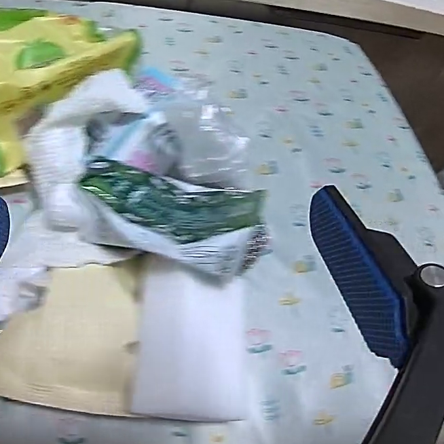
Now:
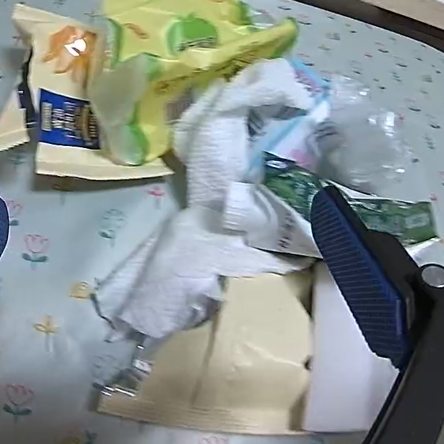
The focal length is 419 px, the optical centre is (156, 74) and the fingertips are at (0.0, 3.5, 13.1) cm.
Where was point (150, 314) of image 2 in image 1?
out of view
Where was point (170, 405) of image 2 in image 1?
[9, 380]
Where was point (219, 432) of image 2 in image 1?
[62, 410]
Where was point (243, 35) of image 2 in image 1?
[83, 52]
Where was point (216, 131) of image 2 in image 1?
[51, 140]
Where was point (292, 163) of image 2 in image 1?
[117, 163]
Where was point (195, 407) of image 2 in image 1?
[30, 382]
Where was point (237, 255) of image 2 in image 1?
[65, 249]
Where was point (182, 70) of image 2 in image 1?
[12, 90]
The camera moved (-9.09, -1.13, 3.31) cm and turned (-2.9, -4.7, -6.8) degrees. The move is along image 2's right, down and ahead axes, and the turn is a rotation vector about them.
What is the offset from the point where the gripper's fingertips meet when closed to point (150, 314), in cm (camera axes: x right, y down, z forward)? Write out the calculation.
Same point in image 1: out of view, so can't triangulate
Depth: about 19.0 cm
Right of the camera: about -0.3 cm
Down from the camera: about 12.3 cm
Offset = (right, down, depth) - fingertips = (-0.3, 12.3, 19.0) - (0.0, 3.5, 13.1) = (-0.3, 8.8, 5.9) cm
Between the fingers? no
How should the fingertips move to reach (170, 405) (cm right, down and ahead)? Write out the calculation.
Same point in image 1: (9, 380)
Lens distortion: too large to triangulate
Depth: about 15.6 cm
Right of the camera: about 0.7 cm
Down from the camera: about 16.1 cm
Offset = (right, down, depth) - fingertips = (0.7, 16.1, 15.6) - (0.0, 3.5, 13.1) = (0.7, 12.6, 2.5) cm
Between the fingers? no
